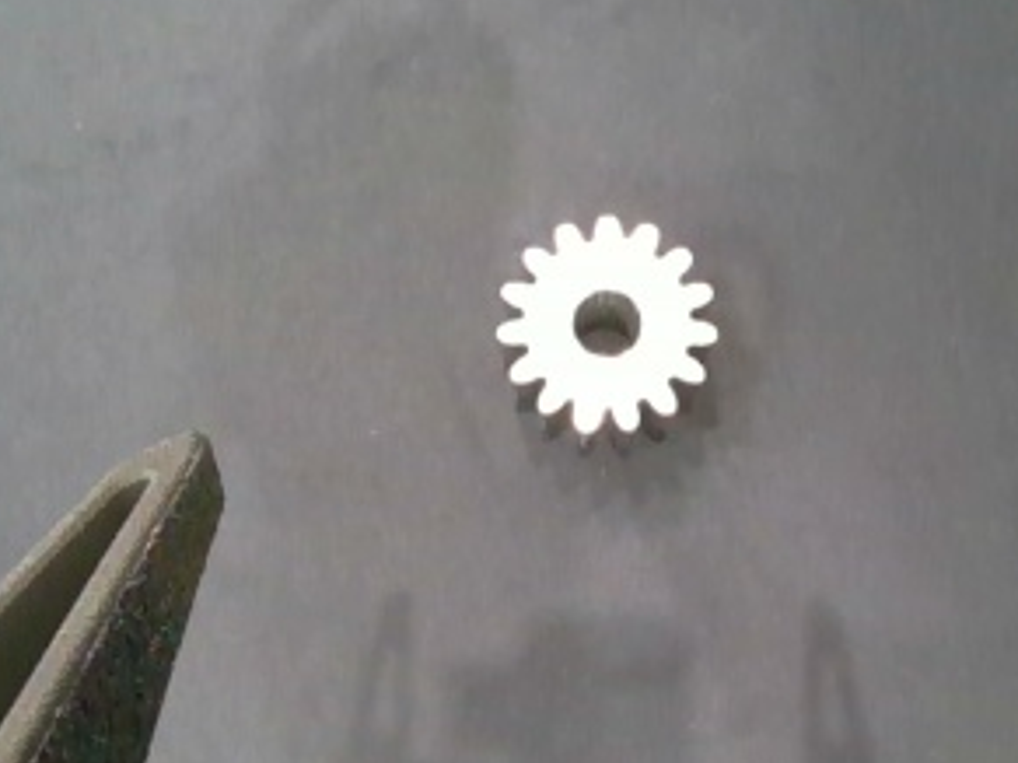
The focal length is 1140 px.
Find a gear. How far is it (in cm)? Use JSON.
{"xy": [610, 330], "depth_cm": 28.3}
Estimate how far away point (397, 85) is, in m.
0.295
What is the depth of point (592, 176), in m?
0.294
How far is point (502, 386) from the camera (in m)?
0.290
